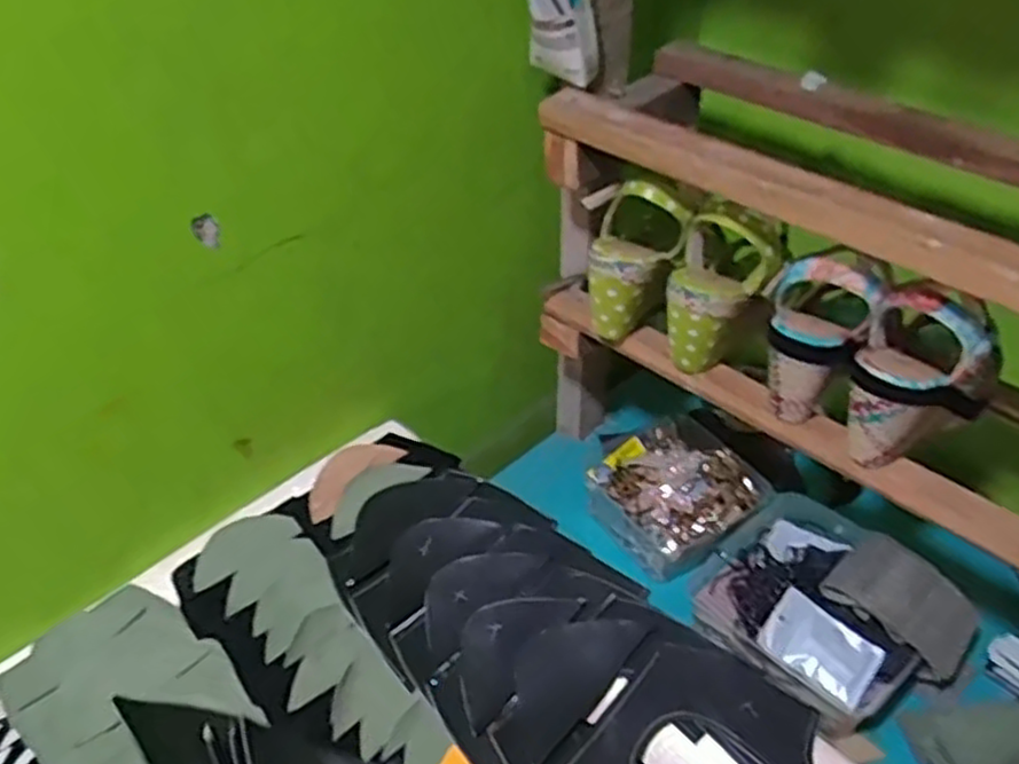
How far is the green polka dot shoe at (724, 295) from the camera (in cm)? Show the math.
Edge pixels: (747, 212), (681, 371)
Real size across the view: about 14.5 cm
Apparent size = sqrt((747 - 681)^2 + (371 - 212)^2) = 172 px
Focal length: about 820 px
Distance = focal length * real size / apparent size = 820 * 14.5 / 172 = 69.1 cm
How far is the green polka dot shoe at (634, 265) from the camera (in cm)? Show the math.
Edge pixels: (663, 185), (597, 336)
Real size across the view: about 14.6 cm
Apparent size = sqrt((663 - 597)^2 + (336 - 185)^2) = 165 px
Distance = focal length * real size / apparent size = 820 * 14.6 / 165 = 72.6 cm
